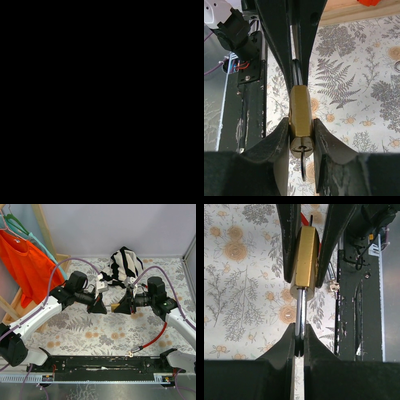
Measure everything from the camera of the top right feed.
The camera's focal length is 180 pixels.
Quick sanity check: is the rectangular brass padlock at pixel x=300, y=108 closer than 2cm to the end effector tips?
no
